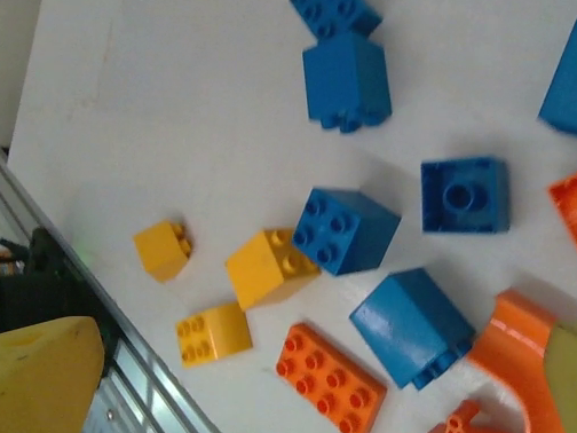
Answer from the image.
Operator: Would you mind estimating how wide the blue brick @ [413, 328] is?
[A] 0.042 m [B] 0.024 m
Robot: A
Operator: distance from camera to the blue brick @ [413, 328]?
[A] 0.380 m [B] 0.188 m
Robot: B
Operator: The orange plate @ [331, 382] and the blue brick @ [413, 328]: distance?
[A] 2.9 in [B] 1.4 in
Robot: A
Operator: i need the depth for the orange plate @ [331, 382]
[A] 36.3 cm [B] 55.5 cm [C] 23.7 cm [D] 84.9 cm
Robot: C
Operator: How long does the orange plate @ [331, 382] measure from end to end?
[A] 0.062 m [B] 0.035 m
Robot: A
